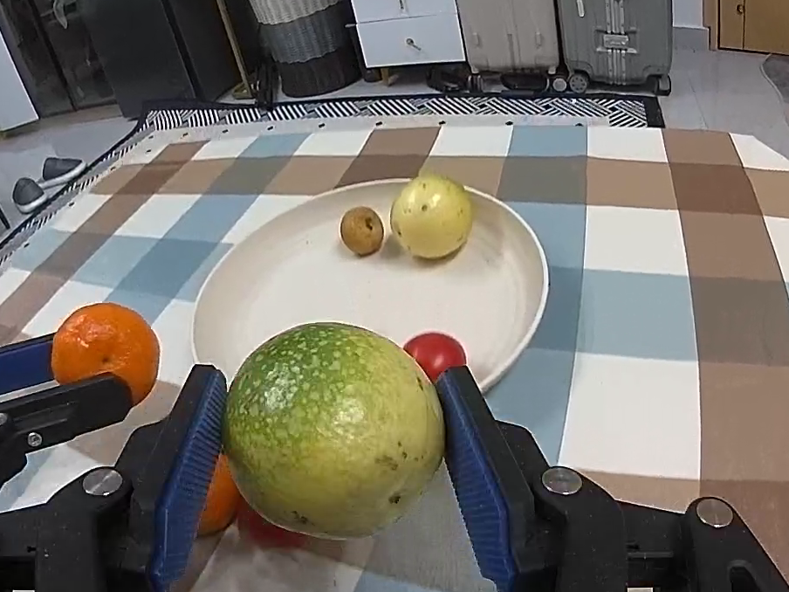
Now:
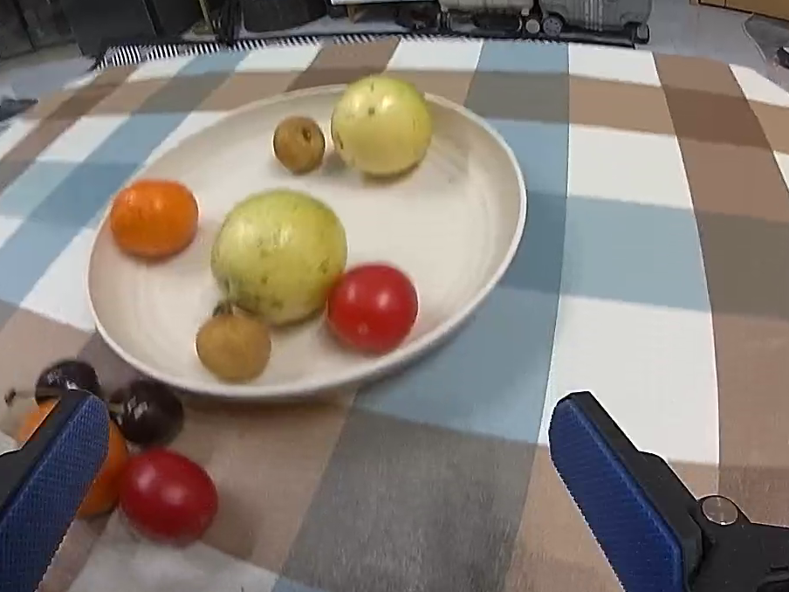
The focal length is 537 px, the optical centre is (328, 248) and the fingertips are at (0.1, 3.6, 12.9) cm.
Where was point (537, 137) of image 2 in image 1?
[559, 217]
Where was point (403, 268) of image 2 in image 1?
[452, 335]
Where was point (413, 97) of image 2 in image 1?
[457, 192]
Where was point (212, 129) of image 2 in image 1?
[285, 216]
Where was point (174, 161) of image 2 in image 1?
[254, 242]
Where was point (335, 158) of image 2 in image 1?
[393, 242]
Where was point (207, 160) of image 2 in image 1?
[284, 240]
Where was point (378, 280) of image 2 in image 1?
[433, 345]
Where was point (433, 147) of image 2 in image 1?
[473, 232]
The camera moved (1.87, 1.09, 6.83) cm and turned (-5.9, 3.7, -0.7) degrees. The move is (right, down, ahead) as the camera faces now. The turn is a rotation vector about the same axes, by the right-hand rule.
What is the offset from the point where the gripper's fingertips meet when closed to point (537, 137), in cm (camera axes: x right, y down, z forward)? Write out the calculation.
Match in image 1: (559, 217)
Lens distortion: too large to triangulate
Depth by eye ≈ 32.7 cm
Right of the camera ≈ 13.7 cm
Down from the camera ≈ -7.2 cm
From the fingertips = (right, down, depth) − fingertips = (13.7, -7.2, 32.7) − (0.1, 3.6, 12.9) = (13.6, -10.8, 19.8) cm
Would the fingertips close on that exact spot? no
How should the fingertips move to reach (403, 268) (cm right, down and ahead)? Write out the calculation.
Match in image 1: (452, 335)
Lens distortion: too large to triangulate
Depth by eye ≈ 26.6 cm
Right of the camera = (x − centre x) × depth / focal length = (403 − 328) × 26.6 / 537 = 3.7 cm
Down from the camera = (y − centre y) × depth / focal length = (268 − 248) × 26.6 / 537 = 1.0 cm
From the fingertips = (right, down, depth) − fingertips = (3.7, 1.0, 26.6) − (0.1, 3.6, 12.9) = (3.6, -2.6, 13.7) cm
Would the fingertips close on that exact spot? no
